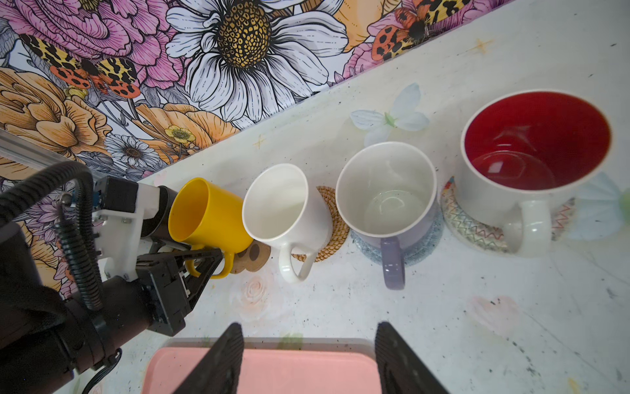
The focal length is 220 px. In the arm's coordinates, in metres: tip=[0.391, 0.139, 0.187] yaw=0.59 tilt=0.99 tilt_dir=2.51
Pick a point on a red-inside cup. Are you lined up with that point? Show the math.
Red-inside cup: at (535, 143)
Going straight down, the gripper lands at: (383, 324)
Error right in the picture ≈ 0.159 m
Error up in the picture ≈ 0.135 m
Picture right, in the arm's axes = (cos(yaw), sin(yaw)) = (cos(0.59), sin(0.59)) = (0.831, 0.556)
Picture up, in the arm's axes = (-sin(yaw), cos(yaw)) = (-0.556, 0.831)
Move = error right · picture right + error up · picture up = 0.159 · (0.831, 0.556) + 0.135 · (-0.556, 0.831) = (0.057, 0.201) m
Goal = tip + move = (0.391, 0.139) + (0.057, 0.201) = (0.448, 0.340) m
Length of the move = √(0.057² + 0.201²) = 0.209 m
Lined up (within 0.02 m)? 0.209 ≥ 0.02, so no
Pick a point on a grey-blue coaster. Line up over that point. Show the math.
Grey-blue coaster: at (422, 252)
Going straight down, the gripper lands at: (383, 324)
Error right in the picture ≈ 0.053 m
Error up in the picture ≈ 0.065 m
Picture right, in the arm's axes = (cos(yaw), sin(yaw)) = (cos(0.59), sin(0.59)) = (0.831, 0.556)
Picture up, in the arm's axes = (-sin(yaw), cos(yaw)) = (-0.556, 0.831)
Move = error right · picture right + error up · picture up = 0.053 · (0.831, 0.556) + 0.065 · (-0.556, 0.831) = (0.008, 0.083) m
Goal = tip + move = (0.391, 0.139) + (0.008, 0.083) = (0.399, 0.222) m
Length of the move = √(0.008² + 0.083²) = 0.083 m
Lined up already (within 0.02 m)? 0.083 ≥ 0.02, so no
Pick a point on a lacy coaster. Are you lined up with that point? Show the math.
Lacy coaster: at (470, 228)
Going straight down, the gripper lands at: (383, 324)
Error right in the picture ≈ 0.101 m
Error up in the picture ≈ 0.083 m
Picture right, in the arm's axes = (cos(yaw), sin(yaw)) = (cos(0.59), sin(0.59)) = (0.831, 0.556)
Picture up, in the arm's axes = (-sin(yaw), cos(yaw)) = (-0.556, 0.831)
Move = error right · picture right + error up · picture up = 0.101 · (0.831, 0.556) + 0.083 · (-0.556, 0.831) = (0.038, 0.125) m
Goal = tip + move = (0.391, 0.139) + (0.038, 0.125) = (0.429, 0.264) m
Length of the move = √(0.038² + 0.125²) = 0.131 m
Lined up (within 0.02 m)? 0.131 ≥ 0.02, so no
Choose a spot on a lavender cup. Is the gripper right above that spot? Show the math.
Lavender cup: at (386, 190)
Going straight down, the gripper lands at: (383, 324)
Error right in the picture ≈ 0.028 m
Error up in the picture ≈ 0.139 m
Picture right, in the arm's axes = (cos(yaw), sin(yaw)) = (cos(0.59), sin(0.59)) = (0.831, 0.556)
Picture up, in the arm's axes = (-sin(yaw), cos(yaw)) = (-0.556, 0.831)
Move = error right · picture right + error up · picture up = 0.028 · (0.831, 0.556) + 0.139 · (-0.556, 0.831) = (-0.054, 0.131) m
Goal = tip + move = (0.391, 0.139) + (-0.054, 0.131) = (0.337, 0.270) m
Length of the move = √((-0.054)² + 0.131²) = 0.142 m
Lined up (within 0.02 m)? 0.142 ≥ 0.02, so no
